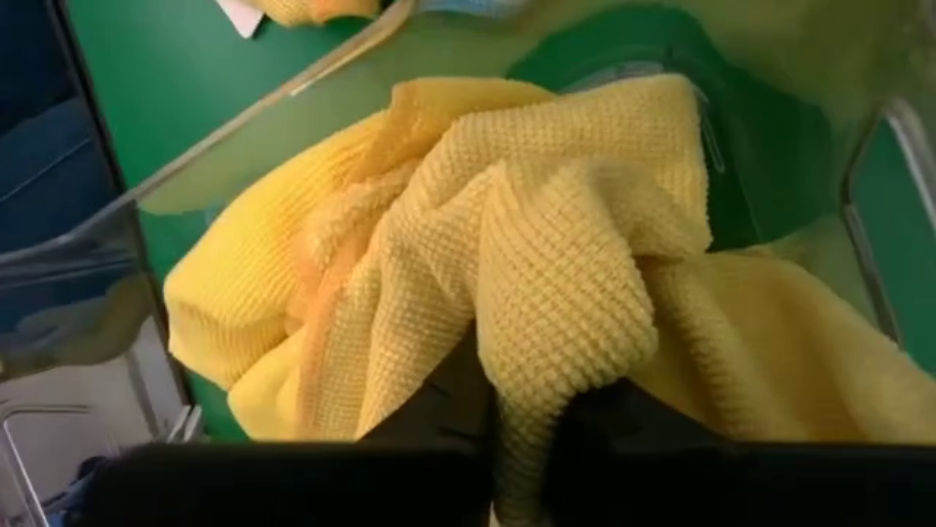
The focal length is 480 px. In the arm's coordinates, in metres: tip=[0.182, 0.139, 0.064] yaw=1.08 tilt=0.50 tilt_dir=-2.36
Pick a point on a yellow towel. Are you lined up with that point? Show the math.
Yellow towel: at (544, 368)
Spot straight below the gripper: (582, 282)
Gap right in the picture: about 0.018 m, after correcting for the viewing angle (in raw pixels, the point is left of the landing spot)
Gap up in the picture: about 0.012 m, after correcting for the viewing angle (in raw pixels, the point is below the landing spot)
Picture right, in the arm's axes = (cos(yaw), sin(yaw)) = (cos(1.08), sin(1.08)) = (0.471, 0.882)
Picture up, in the arm's axes = (-sin(yaw), cos(yaw)) = (-0.882, 0.471)
Move = gap right * picture right + gap up * picture up = 0.018 * (0.471, 0.882) + 0.012 * (-0.882, 0.471) = (-0.002, 0.022) m
Goal = tip + move = (0.182, 0.139) + (-0.002, 0.022) = (0.180, 0.161) m
Length of the move = sqrt((-0.002)^2 + 0.022^2) = 0.022 m
Lined up (within 0.02 m)? 0.022 >= 0.02, so no
